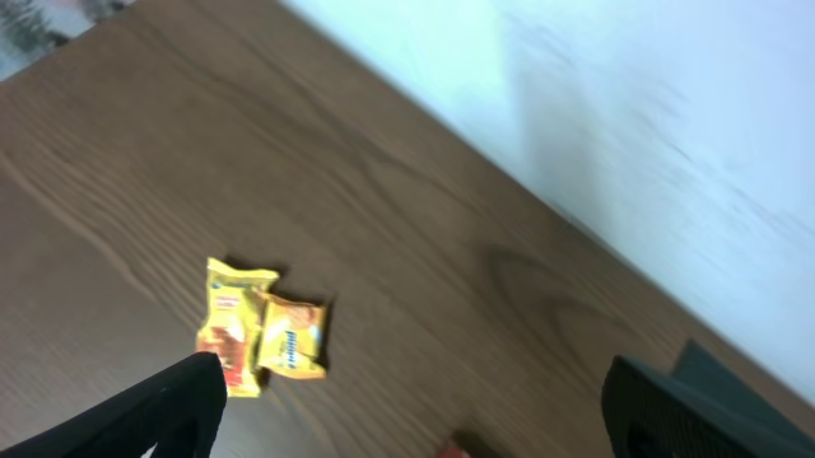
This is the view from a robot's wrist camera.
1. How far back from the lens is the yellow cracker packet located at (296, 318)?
38.4 cm
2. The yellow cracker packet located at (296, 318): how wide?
5.1 cm
